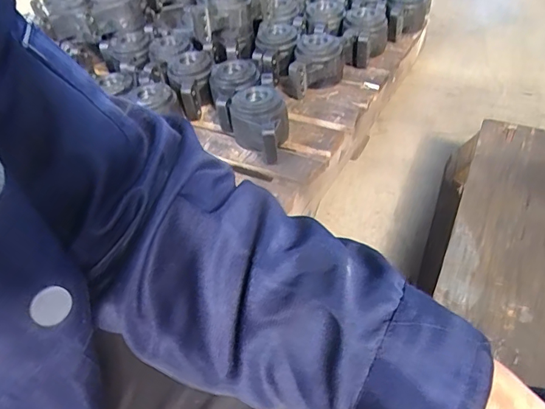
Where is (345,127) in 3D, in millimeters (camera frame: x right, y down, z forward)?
(162, -170, 1027)

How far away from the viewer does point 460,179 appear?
38.78 inches

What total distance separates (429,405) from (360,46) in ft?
3.602

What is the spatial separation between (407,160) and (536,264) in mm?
439

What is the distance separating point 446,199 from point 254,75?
1.638 feet

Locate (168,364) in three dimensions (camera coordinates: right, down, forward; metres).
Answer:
(-0.057, 0.088, 0.259)

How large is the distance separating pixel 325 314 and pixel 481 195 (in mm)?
725

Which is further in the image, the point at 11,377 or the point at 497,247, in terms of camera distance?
the point at 497,247

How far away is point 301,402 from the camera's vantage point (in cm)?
22.9

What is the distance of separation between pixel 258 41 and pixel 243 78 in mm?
214

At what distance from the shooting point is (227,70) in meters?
1.068

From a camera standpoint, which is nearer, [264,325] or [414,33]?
[264,325]

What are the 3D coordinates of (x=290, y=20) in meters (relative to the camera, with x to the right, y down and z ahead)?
(0.049, -0.493, 1.257)

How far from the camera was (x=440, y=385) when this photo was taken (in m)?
0.192

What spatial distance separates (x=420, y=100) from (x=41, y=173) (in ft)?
3.952

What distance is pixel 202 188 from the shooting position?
0.867 feet

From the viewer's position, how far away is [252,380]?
234mm

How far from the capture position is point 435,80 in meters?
1.335

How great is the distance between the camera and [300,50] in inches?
44.75

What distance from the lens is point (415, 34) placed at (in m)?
1.325

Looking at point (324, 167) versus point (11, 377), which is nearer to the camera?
point (11, 377)

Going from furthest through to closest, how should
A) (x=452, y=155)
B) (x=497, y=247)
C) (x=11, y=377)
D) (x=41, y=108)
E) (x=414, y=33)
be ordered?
1. (x=414, y=33)
2. (x=452, y=155)
3. (x=497, y=247)
4. (x=41, y=108)
5. (x=11, y=377)

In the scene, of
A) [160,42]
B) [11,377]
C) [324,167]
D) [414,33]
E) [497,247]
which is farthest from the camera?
[414,33]
